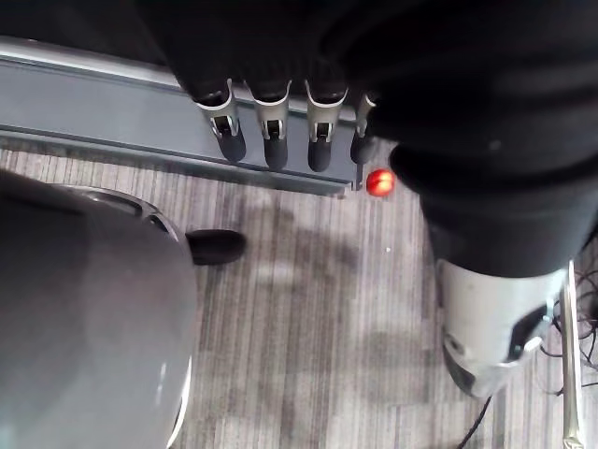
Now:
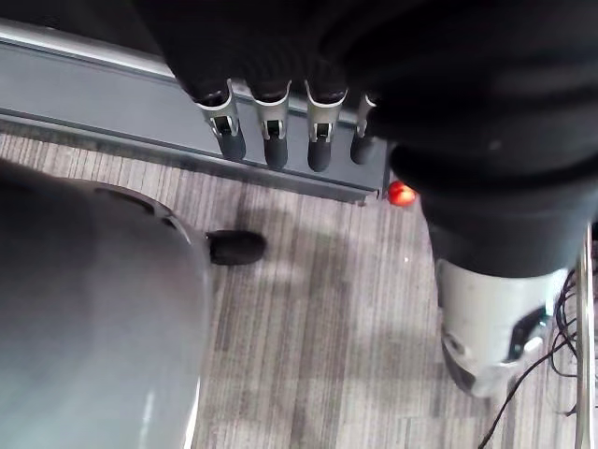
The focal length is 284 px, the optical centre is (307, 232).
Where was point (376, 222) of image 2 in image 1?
[356, 214]
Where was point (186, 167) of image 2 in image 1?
[160, 169]
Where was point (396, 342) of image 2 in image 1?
[381, 332]
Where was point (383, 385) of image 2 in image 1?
[371, 375]
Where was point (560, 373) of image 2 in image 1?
[548, 354]
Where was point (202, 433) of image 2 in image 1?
[191, 433]
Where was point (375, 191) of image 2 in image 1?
[350, 182]
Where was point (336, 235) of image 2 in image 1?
[317, 229]
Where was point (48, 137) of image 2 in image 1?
[17, 147]
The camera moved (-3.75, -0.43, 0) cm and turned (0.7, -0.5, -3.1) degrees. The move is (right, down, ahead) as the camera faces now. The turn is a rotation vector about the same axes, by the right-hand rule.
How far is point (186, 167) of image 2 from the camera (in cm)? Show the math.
Same point in image 1: (160, 169)
Lens distortion: small
With the camera's turn undone = (160, 169) rotated by (-0.7, 0.5, 3.1) degrees = (167, 165)
Disparity in x = 167 − 186 = -19 px
Pixels from centre = 167 − 307 = -140 px
Depth = (focal length × move right − pixels from centre × move ahead) / disparity = (284 × (-3.75) − (-140) × 0) / (-19) = (-1065 − 0) / (-19) = -1065 / (-19) = 56.1 cm
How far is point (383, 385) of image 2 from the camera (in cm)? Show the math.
Same point in image 1: (371, 375)
Lens distortion: small
With the camera's turn undone = (371, 375) rotated by (-0.7, 0.5, 3.1) degrees = (366, 383)
Disparity in x = 366 − 383 = -17 px
Pixels from centre = 366 − 307 = 59 px
Depth = (focal length × move right − pixels from centre × move ahead) / disparity = (284 × (-3.75) − 59 × 0) / (-17) = (-1065 − 0) / (-17) = -1065 / (-17) = 62.6 cm
